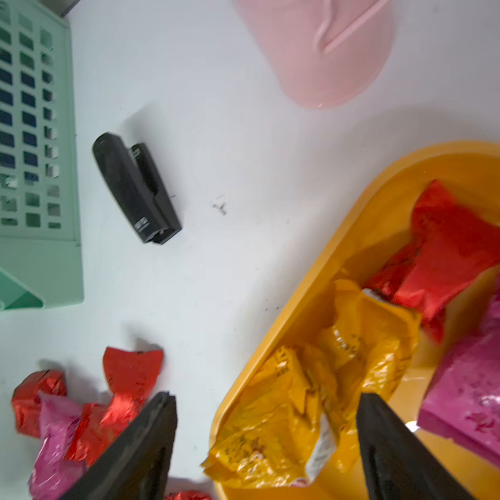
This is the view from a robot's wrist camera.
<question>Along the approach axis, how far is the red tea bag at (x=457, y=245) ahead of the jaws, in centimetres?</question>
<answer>6.7 cm.</answer>
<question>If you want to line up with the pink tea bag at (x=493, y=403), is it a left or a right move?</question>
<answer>Right.</answer>
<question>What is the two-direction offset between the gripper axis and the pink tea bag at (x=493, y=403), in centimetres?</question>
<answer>11.0 cm to the right / 3.2 cm down.</answer>
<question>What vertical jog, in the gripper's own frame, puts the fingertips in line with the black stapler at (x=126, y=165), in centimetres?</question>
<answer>3.9 cm up.</answer>
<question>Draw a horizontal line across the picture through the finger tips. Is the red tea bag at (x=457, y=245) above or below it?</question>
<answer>Above.</answer>
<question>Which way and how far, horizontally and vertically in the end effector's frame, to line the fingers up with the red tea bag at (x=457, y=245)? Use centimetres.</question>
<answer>10.0 cm to the right / 2.5 cm up.</answer>
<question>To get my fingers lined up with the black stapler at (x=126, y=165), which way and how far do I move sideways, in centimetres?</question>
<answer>12.0 cm to the left.</answer>
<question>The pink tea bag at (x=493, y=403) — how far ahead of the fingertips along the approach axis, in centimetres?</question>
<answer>2.6 cm.</answer>
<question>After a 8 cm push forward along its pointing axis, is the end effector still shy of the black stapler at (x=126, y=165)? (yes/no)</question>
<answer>Yes.</answer>
